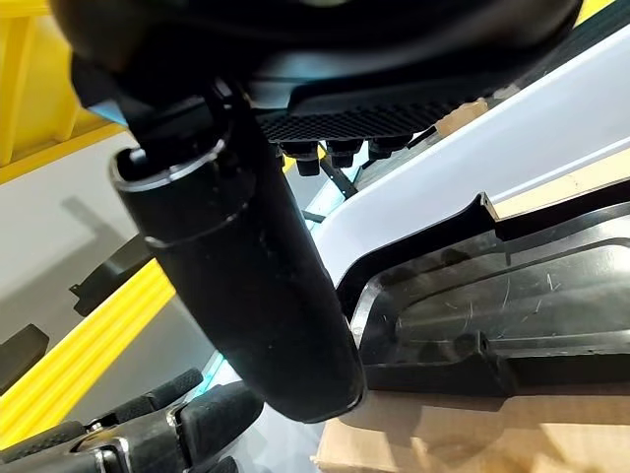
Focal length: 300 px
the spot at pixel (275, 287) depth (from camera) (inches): 2.4
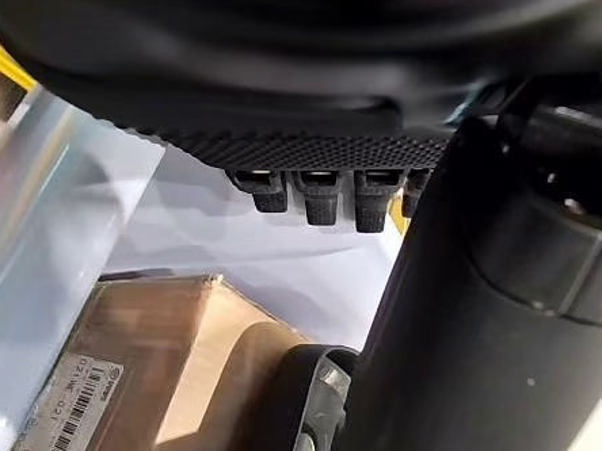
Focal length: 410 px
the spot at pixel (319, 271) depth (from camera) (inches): 9.0
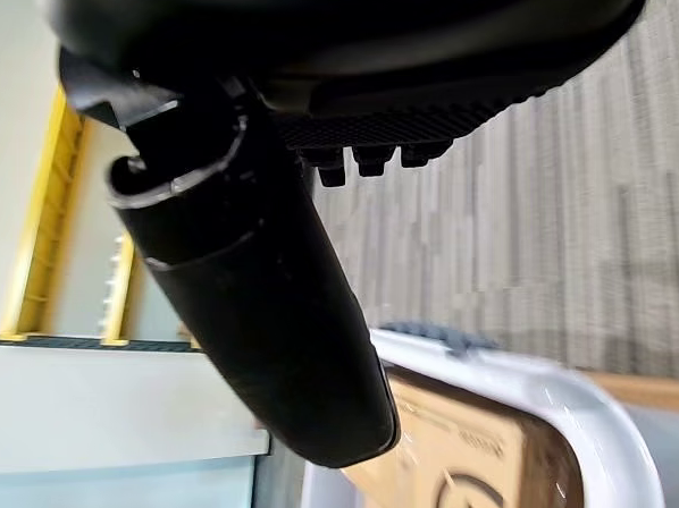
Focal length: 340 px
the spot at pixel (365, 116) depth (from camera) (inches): 2.4
